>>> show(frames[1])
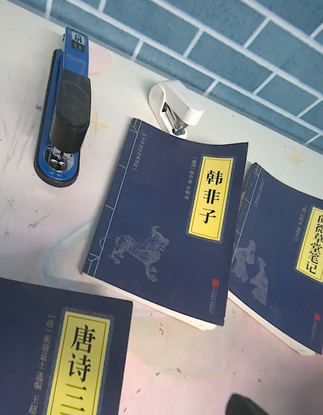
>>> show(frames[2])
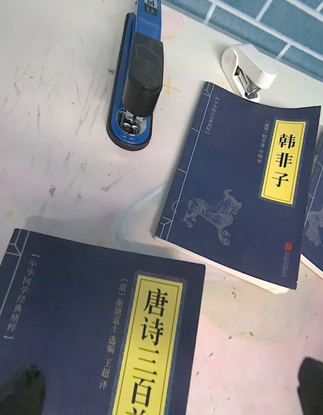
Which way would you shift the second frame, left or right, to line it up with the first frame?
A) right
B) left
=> B) left
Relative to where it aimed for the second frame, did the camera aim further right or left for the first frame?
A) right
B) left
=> A) right
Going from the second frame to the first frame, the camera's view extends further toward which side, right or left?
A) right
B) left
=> A) right
